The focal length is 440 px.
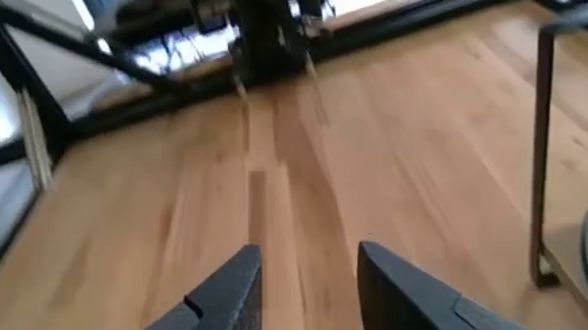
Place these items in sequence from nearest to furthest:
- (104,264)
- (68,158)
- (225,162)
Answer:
(104,264) → (225,162) → (68,158)

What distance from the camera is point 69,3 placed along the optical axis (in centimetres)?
319.8

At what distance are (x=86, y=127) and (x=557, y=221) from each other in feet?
2.159

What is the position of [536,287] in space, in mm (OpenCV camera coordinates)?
(161, 82, 296)

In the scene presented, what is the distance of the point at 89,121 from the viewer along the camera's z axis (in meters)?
0.709

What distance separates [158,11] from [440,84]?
690 millimetres

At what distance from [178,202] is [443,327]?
45.3 cm

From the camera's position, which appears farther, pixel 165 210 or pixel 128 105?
pixel 128 105

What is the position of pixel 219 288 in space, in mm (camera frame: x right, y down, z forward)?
(-13, 22, 76)

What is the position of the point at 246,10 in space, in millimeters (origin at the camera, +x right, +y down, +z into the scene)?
(-50, -160, 458)

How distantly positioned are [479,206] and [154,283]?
294 mm

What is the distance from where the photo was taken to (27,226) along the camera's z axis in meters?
0.545

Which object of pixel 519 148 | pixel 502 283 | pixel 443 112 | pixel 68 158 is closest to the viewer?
pixel 502 283

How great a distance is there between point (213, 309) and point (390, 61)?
1.908 feet

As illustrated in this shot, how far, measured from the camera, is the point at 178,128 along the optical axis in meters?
0.639

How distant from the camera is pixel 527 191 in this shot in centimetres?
36.2

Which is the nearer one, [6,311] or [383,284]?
[383,284]

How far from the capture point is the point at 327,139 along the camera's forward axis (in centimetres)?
50.5

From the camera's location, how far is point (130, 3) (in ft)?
3.313

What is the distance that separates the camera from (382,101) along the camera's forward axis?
535mm

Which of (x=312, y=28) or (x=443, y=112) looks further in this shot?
(x=312, y=28)

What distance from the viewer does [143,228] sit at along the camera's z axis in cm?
47.0
